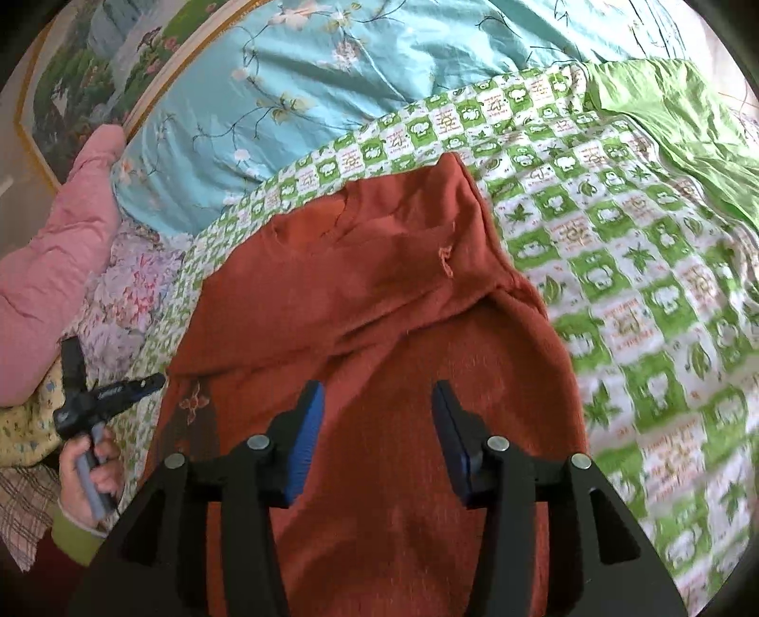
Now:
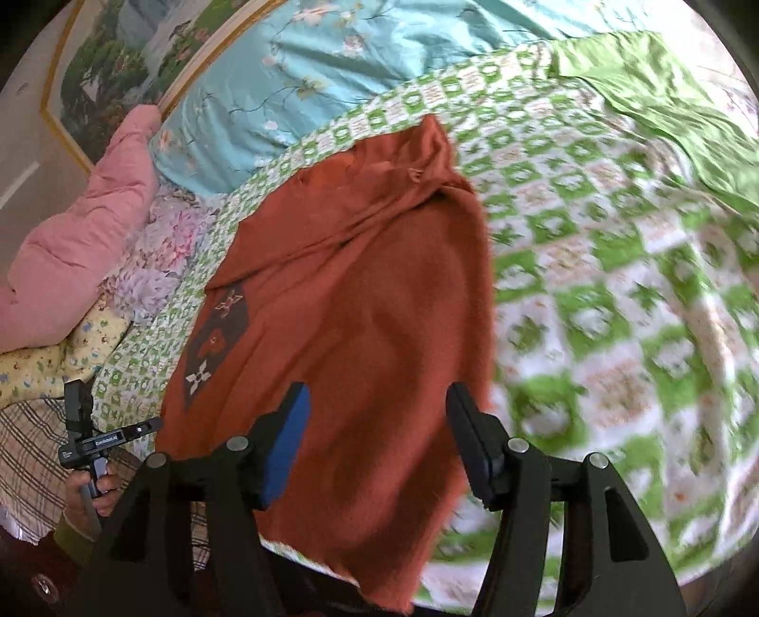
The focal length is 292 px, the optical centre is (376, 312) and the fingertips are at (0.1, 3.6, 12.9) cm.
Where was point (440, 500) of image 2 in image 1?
out of view
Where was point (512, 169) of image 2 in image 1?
[585, 262]
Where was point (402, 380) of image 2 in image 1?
out of view
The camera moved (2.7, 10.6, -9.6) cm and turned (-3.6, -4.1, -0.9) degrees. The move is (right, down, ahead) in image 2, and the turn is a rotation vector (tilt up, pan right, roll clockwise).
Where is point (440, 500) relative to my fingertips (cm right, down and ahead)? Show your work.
In image 1: out of view, so can't triangulate
Depth by eye ≈ 11.6 cm
Right of the camera ≈ 3.1 cm
Down from the camera ≈ 8.9 cm
Offset = (right, down, depth) - fingertips = (3.1, 8.9, 11.6) - (0.1, 3.6, 12.9) = (3.0, 5.3, -1.3) cm
Between the fingers? no
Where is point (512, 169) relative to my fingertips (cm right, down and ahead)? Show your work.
In image 1: (585, 262)
Lens distortion: too large to triangulate
Depth by eye ≈ 25.7 cm
Right of the camera ≈ 14.4 cm
Down from the camera ≈ -15.1 cm
Offset = (right, down, depth) - fingertips = (14.4, -15.1, 25.7) - (0.1, 3.6, 12.9) = (14.3, -18.7, 12.8) cm
Between the fingers? no
